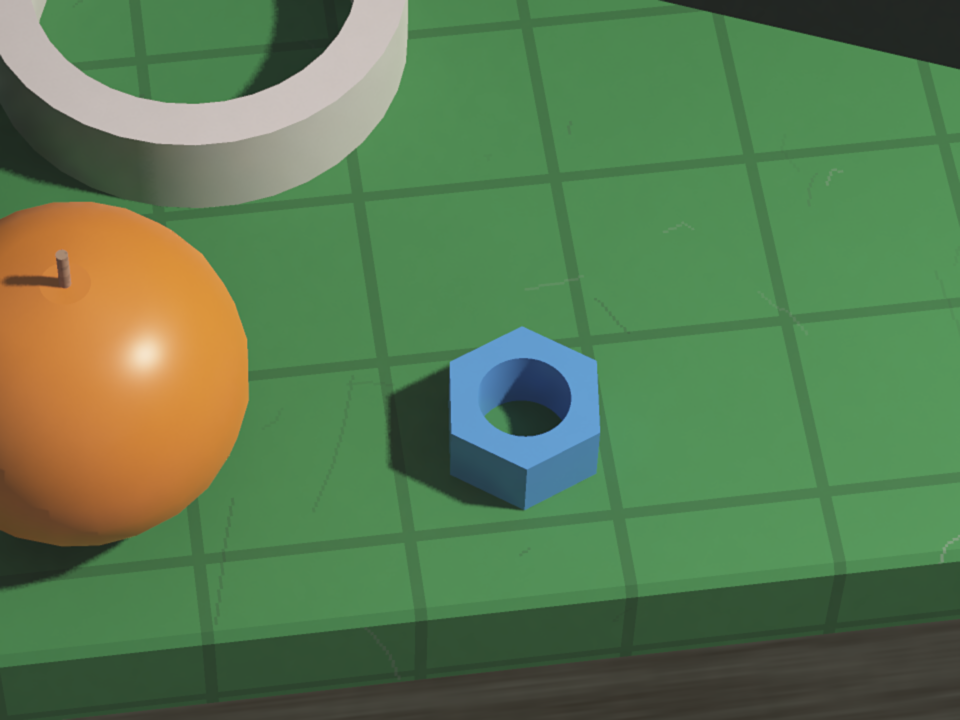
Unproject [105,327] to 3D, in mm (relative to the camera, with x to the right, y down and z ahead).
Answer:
(-76, -7, 769)

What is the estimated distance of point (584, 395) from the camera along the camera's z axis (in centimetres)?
82.1

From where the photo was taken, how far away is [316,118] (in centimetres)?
85.5

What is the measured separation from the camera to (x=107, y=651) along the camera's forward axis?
0.804 metres

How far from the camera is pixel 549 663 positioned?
2.739 ft

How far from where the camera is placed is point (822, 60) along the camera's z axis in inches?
35.25

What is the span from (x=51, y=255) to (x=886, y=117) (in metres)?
0.216

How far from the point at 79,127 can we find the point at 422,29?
0.093 metres

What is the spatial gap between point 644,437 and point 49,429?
14.2cm

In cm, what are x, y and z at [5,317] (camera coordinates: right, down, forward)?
(-9.7, -0.9, 77.0)

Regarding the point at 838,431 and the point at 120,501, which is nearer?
the point at 120,501

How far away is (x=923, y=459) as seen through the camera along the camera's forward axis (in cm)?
83.4

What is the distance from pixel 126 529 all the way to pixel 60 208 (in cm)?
6.9

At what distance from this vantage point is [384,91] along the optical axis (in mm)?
876

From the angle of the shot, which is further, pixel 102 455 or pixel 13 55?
pixel 13 55

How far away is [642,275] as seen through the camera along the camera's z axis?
860mm

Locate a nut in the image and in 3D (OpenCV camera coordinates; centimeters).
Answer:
(524, 379), at (1.0, 0.4, 83.3)
